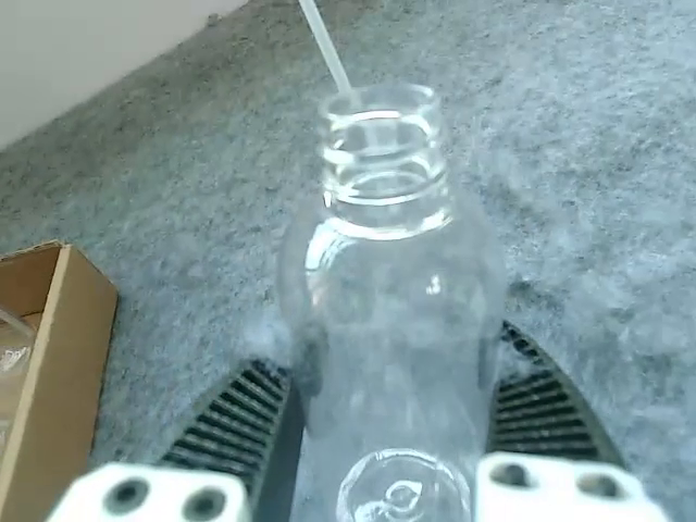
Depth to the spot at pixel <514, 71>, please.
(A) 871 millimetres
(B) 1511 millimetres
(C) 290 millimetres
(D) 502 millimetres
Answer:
C
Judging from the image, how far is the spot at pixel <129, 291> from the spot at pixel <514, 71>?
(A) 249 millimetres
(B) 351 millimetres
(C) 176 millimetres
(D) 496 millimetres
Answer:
A
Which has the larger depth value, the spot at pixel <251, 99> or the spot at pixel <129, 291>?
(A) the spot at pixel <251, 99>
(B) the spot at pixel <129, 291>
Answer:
A
